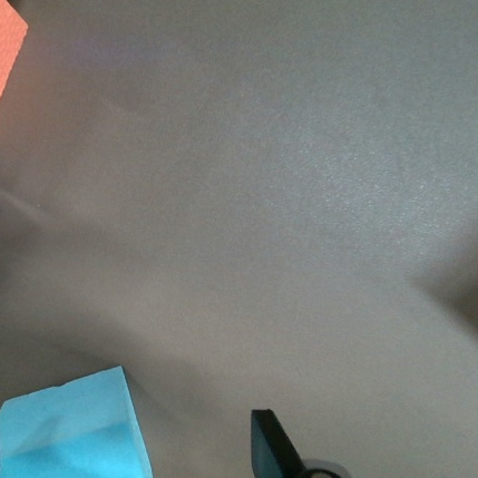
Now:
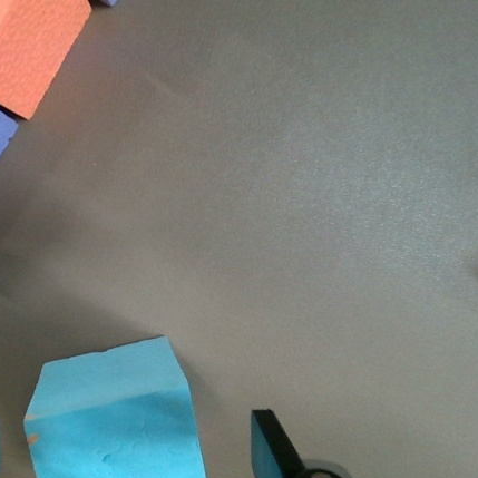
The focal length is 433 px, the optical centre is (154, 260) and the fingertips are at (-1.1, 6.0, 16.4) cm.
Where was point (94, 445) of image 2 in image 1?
out of view
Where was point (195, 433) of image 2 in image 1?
[139, 467]
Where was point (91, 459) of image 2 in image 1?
out of view
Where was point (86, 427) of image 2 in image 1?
[35, 467]
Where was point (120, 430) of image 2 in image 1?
[67, 469]
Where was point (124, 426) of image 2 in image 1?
[69, 464]
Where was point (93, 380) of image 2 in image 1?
[44, 418]
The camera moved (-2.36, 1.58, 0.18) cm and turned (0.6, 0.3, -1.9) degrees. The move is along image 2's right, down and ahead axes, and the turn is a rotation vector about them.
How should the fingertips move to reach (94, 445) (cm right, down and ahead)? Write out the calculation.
Same point in image 1: out of view, so can't triangulate
Depth ~ 15.6 cm
Right of the camera = (x - centre x) * depth / focal length = (94 - 154) * 15.6 / 433 = -2.2 cm
Down from the camera = (y - centre y) * depth / focal length = (445 - 260) * 15.6 / 433 = 6.7 cm
From the fingertips = (right, down, depth) - fingertips = (-2.2, 6.7, 15.6) - (-1.1, 6.0, 16.4) = (-1.1, 0.7, -0.8) cm
If I closed now, would that point be between the fingertips? yes
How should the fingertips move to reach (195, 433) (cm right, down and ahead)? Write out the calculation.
Same point in image 1: (139, 467)
Lens distortion: small
Without the rotation = (139, 467) rotated by (-0.6, -0.3, 1.9) degrees = (130, 472)
Disparity in x = 130 - 195 = -65 px
Pixels from centre = 130 - 154 = -24 px
Depth = (focal length * move right - pixels from centre * move ahead) / disparity = (433 * (-2.36) - (-24) * 0.18) / (-65) = (-1021.88 - (-4.32)) / (-65) = -1017.56 / (-65) = 15.7 cm
Right of the camera = (x - centre x) * depth / focal length = (195 - 154) * 15.7 / 433 = 1.5 cm
Down from the camera = (y - centre y) * depth / focal length = (433 - 260) * 15.7 / 433 = 6.3 cm
From the fingertips = (right, down, depth) - fingertips = (1.5, 6.3, 15.7) - (-1.1, 6.0, 16.4) = (2.6, 0.3, -0.7) cm
If I closed now, would that point be between the fingertips? maybe
